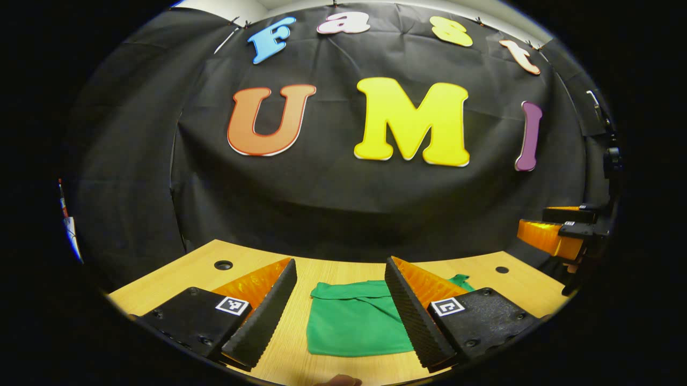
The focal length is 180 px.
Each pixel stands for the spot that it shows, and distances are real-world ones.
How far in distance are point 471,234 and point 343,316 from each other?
0.540 meters

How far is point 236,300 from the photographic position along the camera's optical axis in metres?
0.062

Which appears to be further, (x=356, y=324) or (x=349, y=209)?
(x=349, y=209)

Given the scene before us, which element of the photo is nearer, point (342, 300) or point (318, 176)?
point (342, 300)

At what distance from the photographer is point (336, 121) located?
18.25 inches

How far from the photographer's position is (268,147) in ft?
1.548

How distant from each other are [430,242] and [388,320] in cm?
36.3

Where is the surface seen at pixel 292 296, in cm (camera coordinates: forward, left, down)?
(30.1, 10.8, 24.9)

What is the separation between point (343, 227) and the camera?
497 mm

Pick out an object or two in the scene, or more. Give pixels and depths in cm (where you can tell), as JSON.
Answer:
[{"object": "wooden table", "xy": [188, 276]}, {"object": "green shirt", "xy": [354, 321], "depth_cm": 23.1}]

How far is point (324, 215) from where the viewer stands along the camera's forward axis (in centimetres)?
48.9

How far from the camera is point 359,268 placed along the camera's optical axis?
44.1 cm

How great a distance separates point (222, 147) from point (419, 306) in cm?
65.2

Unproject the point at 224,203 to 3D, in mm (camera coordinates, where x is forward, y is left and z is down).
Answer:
(499, 416, 31)

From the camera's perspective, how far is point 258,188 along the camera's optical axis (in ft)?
1.580

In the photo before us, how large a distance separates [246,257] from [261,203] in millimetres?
199

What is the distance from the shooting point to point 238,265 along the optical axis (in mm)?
382

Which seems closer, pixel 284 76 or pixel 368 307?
pixel 368 307
